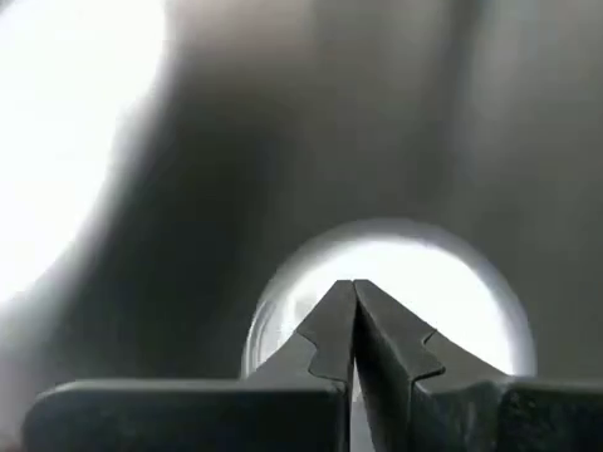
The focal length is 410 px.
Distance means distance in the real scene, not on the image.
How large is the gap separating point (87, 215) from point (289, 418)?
197 millimetres

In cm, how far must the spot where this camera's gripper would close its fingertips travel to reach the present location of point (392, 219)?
6.8

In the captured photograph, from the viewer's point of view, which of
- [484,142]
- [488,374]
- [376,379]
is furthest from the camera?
[484,142]

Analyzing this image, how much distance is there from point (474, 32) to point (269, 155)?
12.4 cm

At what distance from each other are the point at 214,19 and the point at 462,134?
0.166m

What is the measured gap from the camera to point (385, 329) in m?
0.075

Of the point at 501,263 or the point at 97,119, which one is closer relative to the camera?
the point at 501,263

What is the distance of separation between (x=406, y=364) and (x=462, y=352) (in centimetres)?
1.1

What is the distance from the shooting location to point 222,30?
24.4cm

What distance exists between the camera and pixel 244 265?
0.569 ft

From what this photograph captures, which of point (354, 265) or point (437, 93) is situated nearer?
point (354, 265)

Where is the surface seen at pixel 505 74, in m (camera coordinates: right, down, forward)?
(0.098, -0.073, 0.191)

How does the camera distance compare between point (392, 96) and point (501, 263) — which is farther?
point (392, 96)

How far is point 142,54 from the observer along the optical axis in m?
0.248

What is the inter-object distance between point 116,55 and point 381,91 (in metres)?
0.165

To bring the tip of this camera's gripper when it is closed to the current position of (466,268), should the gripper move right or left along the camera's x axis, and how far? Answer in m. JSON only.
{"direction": "right", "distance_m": 0.048}

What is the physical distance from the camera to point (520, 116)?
7.09 inches

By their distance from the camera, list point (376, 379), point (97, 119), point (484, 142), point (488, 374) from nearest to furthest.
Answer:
1. point (488, 374)
2. point (376, 379)
3. point (484, 142)
4. point (97, 119)

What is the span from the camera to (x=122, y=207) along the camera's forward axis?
198mm

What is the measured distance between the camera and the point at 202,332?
164 millimetres

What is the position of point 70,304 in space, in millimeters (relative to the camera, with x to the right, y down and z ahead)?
(-100, 34, 180)

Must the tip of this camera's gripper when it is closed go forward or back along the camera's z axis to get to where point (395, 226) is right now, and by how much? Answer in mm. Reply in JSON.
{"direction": "forward", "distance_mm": 56}

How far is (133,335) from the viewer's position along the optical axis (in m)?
0.168

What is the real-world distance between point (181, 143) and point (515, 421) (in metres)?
0.200

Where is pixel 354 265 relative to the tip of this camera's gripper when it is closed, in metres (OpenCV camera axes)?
(0.006, -0.005, 0.047)

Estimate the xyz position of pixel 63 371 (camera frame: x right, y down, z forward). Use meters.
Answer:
(-0.098, 0.060, 0.170)

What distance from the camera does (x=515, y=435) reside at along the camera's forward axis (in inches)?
1.36
